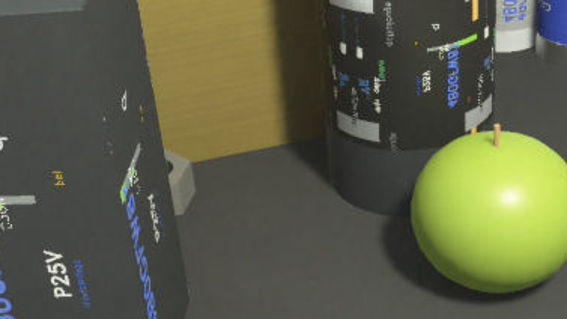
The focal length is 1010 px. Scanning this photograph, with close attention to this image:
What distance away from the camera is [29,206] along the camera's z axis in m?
0.370

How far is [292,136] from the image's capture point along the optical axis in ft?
1.957

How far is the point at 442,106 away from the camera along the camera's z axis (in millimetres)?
491

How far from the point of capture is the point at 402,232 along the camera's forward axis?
0.512m

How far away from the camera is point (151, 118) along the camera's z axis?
1.367 ft
